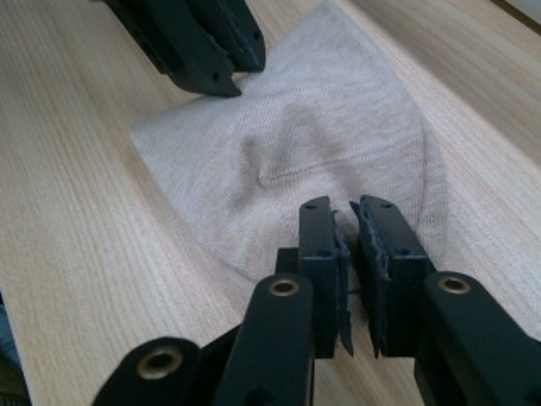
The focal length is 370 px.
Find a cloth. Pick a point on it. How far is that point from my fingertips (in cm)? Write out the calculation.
Where the fingertips would meet: at (342, 224), depth ≈ 11.2 cm
Cloth: at (323, 132), depth ≈ 10.9 cm
Ahead = object depth − fingertip depth = 10.9 − 11.2 = -0.3 cm
Right of the fingertips ≈ -0.6 cm
Down from the fingertips ≈ -2.7 cm
Total distance = √(ahead² + right² + down²) = √((-0.3)² + (-0.6)² + (-2.7)²) = 2.8 cm
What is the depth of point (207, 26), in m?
0.127
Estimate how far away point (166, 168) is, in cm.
11.1
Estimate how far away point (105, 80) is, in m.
0.162
